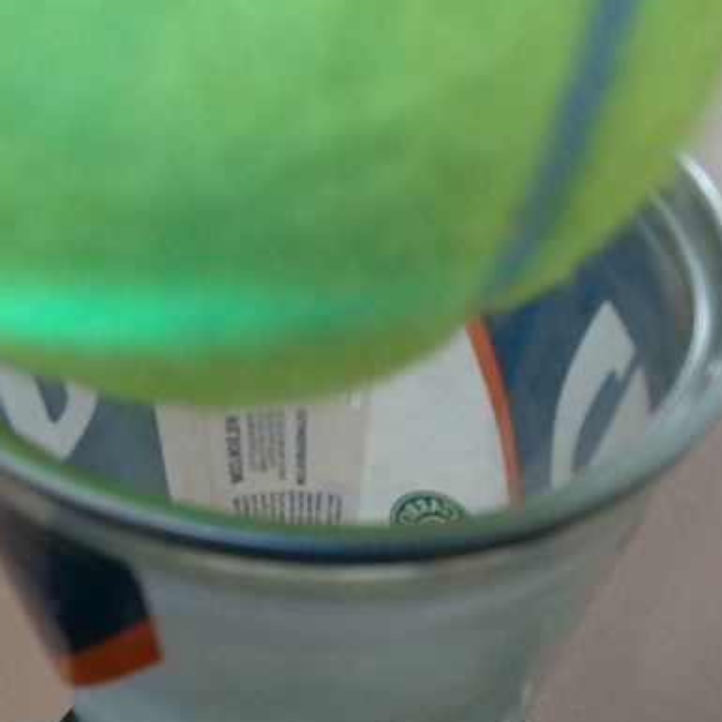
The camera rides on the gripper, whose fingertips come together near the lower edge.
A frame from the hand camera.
Q: What translation of the gripper, in its own frame, lands the fingertips on the ball near (250, 171)? A rough figure will do.
A: About 0 cm to the left, 10 cm up and 6 cm back.
